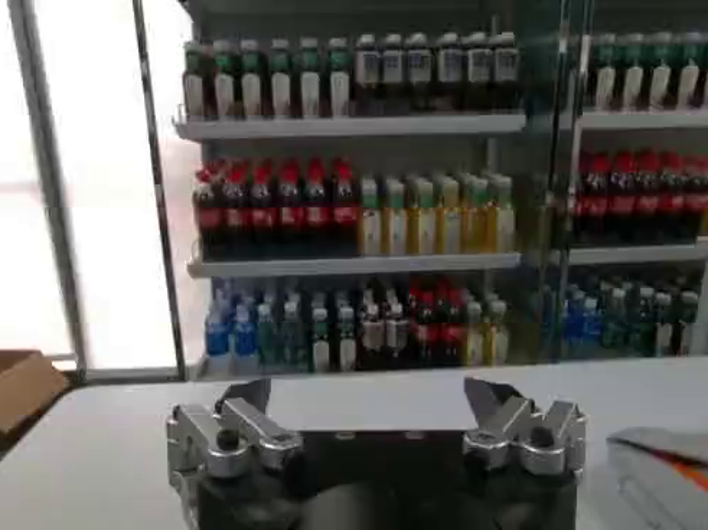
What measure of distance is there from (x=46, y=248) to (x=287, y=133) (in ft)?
4.21

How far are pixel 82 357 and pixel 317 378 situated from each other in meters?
1.84

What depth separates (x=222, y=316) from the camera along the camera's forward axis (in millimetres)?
1346

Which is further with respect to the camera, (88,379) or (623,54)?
(88,379)

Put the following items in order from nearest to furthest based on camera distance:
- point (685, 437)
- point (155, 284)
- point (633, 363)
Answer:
point (685, 437), point (633, 363), point (155, 284)

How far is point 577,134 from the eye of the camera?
1106 mm

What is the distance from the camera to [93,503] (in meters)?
0.34

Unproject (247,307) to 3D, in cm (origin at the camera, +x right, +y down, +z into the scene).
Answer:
(-31.0, 12.3, 136.7)

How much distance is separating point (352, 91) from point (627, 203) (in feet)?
2.65

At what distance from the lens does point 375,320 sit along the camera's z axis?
4.367 feet

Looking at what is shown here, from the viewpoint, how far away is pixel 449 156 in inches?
62.75

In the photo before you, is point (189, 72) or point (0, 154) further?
point (0, 154)

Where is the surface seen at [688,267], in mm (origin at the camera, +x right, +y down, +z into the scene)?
(1085, 8, 1563)

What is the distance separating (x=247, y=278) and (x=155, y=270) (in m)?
0.63

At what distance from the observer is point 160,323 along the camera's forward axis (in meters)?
1.98

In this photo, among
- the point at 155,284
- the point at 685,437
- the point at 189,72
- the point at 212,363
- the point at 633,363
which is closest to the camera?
the point at 685,437

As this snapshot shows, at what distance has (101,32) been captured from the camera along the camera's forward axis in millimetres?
1684

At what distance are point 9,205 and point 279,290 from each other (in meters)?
1.23

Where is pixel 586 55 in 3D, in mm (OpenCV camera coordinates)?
(521, -472, 1084)

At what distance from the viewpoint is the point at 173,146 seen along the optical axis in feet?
5.27

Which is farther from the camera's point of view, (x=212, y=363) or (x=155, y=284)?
(x=155, y=284)

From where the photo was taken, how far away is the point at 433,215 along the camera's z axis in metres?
1.28

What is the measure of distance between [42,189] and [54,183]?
0.156ft
